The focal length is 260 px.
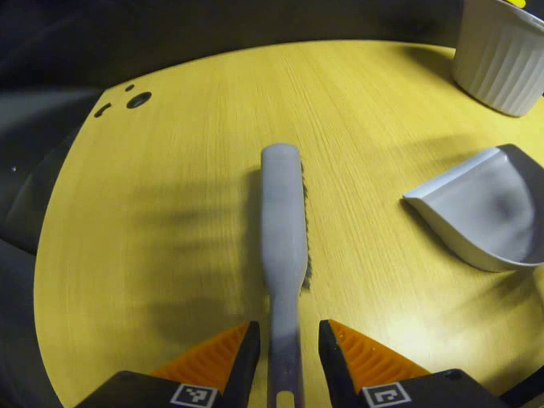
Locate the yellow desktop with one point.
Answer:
[159,252]

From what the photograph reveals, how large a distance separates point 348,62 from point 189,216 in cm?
39.5

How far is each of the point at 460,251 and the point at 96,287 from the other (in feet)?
1.340

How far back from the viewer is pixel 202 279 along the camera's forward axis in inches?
9.23

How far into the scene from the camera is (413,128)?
11.56 inches

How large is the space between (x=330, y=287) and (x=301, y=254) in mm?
66

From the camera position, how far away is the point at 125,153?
0.335m

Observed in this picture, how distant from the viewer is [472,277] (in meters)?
0.194

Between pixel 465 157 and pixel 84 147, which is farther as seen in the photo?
pixel 84 147

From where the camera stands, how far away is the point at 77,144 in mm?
374

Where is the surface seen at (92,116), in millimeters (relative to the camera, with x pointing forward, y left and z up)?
(410, 375, 209)

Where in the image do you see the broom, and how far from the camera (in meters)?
(284,236), 0.185 meters

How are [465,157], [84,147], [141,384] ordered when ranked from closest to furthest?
[141,384] → [465,157] → [84,147]

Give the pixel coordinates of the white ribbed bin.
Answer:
[507, 53]

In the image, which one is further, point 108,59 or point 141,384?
point 108,59

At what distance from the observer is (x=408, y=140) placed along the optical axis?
284mm

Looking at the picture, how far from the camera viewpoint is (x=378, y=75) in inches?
14.10

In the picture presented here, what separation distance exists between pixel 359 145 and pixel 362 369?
0.269 meters

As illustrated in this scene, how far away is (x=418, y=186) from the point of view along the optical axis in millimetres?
252

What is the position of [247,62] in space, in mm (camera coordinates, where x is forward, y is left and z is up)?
(412, 49, 301)
